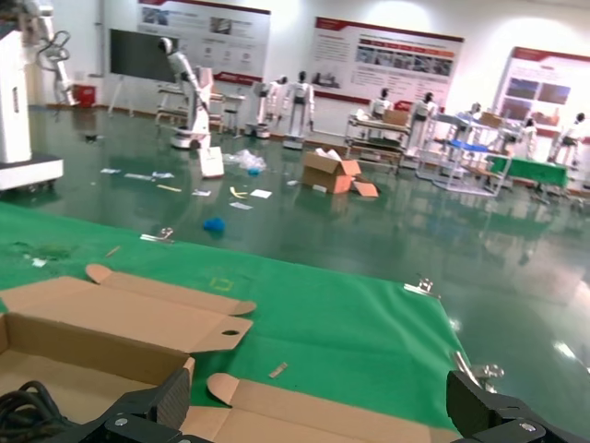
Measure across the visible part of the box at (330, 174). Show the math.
Actual span: about 60.5 cm
Opposite edges: (304, 169), (351, 178)
Apparent span = sqrt((351 - 304)^2 + (178 - 169)^2) = 48 px
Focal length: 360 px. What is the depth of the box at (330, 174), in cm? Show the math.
Depth = focal length * actual span / apparent span = 360 * 60.5 / 48 = 453.8 cm
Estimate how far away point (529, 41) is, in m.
5.532
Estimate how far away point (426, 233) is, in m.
3.499
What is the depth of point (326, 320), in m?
0.617
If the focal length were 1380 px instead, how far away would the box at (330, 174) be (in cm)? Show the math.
Depth = focal length * actual span / apparent span = 1380 * 60.5 / 48 = 1739.4 cm
